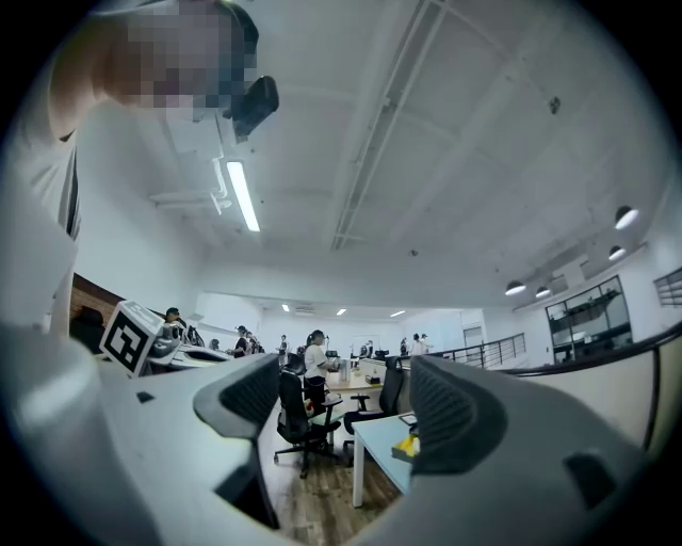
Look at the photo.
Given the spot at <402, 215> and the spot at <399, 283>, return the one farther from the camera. the spot at <399, 283>
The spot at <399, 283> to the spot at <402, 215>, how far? 5.2 ft
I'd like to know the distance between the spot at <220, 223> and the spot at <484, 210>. 17.4 ft
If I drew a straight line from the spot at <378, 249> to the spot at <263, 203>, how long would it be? 9.1 ft
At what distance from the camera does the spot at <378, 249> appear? 13.0 ft
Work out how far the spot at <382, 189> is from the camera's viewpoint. 8.2 ft
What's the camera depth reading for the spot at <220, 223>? 8.4 ft
